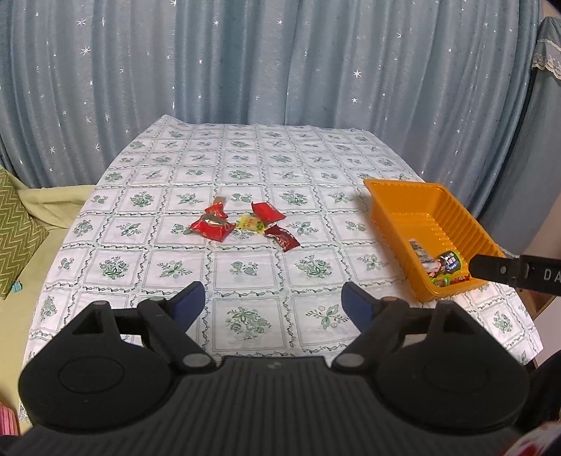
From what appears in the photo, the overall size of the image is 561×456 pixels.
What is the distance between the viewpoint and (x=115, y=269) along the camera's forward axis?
1.125 ft

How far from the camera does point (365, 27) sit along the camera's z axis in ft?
2.251

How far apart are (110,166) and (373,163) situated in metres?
0.712

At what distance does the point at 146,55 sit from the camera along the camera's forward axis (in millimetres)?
678

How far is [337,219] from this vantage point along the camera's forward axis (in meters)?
0.481

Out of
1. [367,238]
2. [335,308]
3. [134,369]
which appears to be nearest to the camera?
[134,369]

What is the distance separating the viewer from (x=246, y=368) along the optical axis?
0.057m

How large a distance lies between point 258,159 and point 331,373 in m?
0.621

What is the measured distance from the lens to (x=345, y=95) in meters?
0.863

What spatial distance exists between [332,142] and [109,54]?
833 millimetres

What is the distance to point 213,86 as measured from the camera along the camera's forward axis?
82.1 cm

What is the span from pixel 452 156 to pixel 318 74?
86.9cm

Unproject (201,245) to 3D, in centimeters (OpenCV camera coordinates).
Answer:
(-11.3, 3.7, 40.3)

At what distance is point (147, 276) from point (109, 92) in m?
0.782

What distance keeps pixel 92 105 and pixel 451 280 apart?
115.0 cm

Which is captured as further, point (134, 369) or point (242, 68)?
point (242, 68)

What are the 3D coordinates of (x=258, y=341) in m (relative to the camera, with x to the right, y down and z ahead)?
(-0.018, 0.142, 0.287)

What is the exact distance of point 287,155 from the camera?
0.675 meters

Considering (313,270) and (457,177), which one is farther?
(457,177)

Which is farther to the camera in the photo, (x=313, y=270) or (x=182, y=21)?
(x=182, y=21)

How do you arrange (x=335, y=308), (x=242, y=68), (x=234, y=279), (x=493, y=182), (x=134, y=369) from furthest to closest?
(x=493, y=182)
(x=242, y=68)
(x=234, y=279)
(x=335, y=308)
(x=134, y=369)

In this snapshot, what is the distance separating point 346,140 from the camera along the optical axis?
808mm

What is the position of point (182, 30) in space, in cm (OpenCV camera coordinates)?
(-30.1, -63.2, 65.5)
